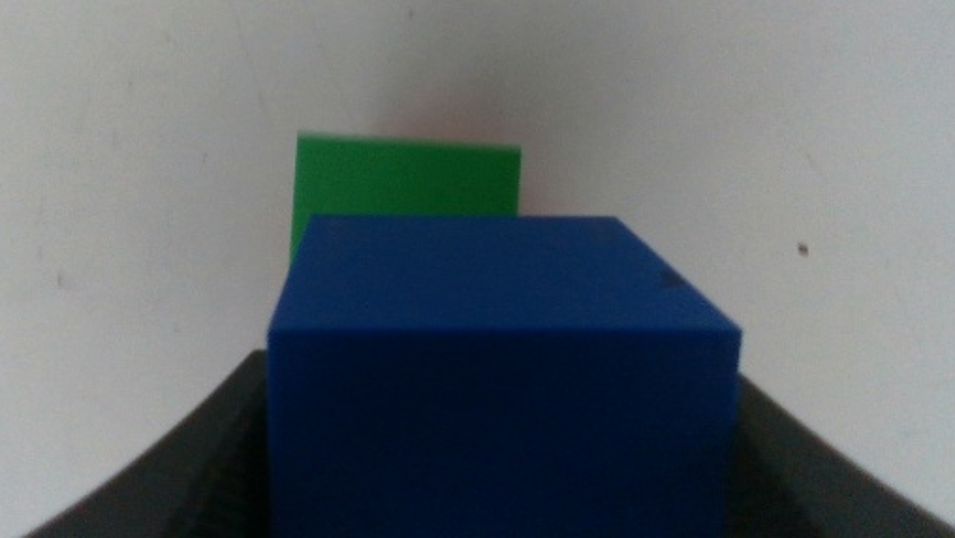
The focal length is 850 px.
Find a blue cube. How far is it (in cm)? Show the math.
Pixel: (502, 358)
Edge pixels: (269, 377), (735, 377)
Apparent size = 735 - 269 = 466 px
Physical size ~ 5.4 cm
Depth = focal length * physical size / apparent size = 850 * 5.4 / 466 = 9.8 cm
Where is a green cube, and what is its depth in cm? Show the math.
Pixel: (365, 177)
Edge pixels: (294, 193), (515, 207)
Apparent size = sqrt((515 - 294)**2 + (207 - 193)**2) = 221 px
Physical size ~ 5.3 cm
Depth = focal length * physical size / apparent size = 850 * 5.3 / 221 = 20.4 cm
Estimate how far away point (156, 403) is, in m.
0.275
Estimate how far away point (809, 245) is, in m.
0.279
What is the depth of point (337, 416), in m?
0.096
